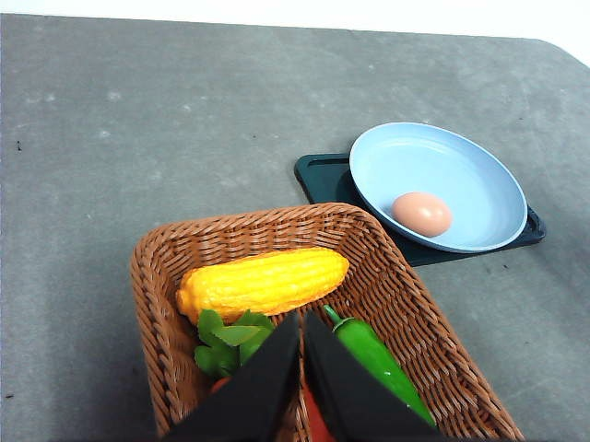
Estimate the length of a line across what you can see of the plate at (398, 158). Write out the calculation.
Real span ≈ 20.2 cm
Edges: (353, 145), (521, 229)
Span in pixels = sqrt((521 - 353)^2 + (229 - 145)^2) = 188 px
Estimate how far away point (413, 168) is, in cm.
52.5
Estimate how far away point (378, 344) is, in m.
0.296
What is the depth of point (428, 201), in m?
0.422
